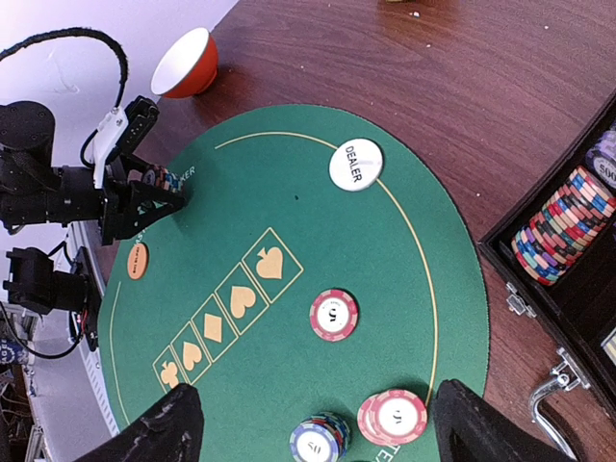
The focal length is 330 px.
Q: Estimate the camera's range to the white disc at [355, 164].
A: Roughly 11 inches
Q: Depth difference? pixel [111, 337] vs. pixel [271, 342].
A: Roughly 5 inches
Q: What's the z-distance of pixel [547, 186] from the camera?
A: Roughly 7 inches
Q: For pixel [229, 39] and pixel [196, 280], how much farther from the camera is the first?
A: Roughly 5 inches
Q: Checking: how far is pixel [221, 33] from the white disc at [355, 164]?
A: Roughly 15 inches
Q: Depth-wise, which is further back, pixel [221, 33] or pixel [450, 134]?
A: Pixel [221, 33]
Q: Compute the norm of the vector from pixel [196, 280] to pixel [547, 186].
A: Roughly 13 inches
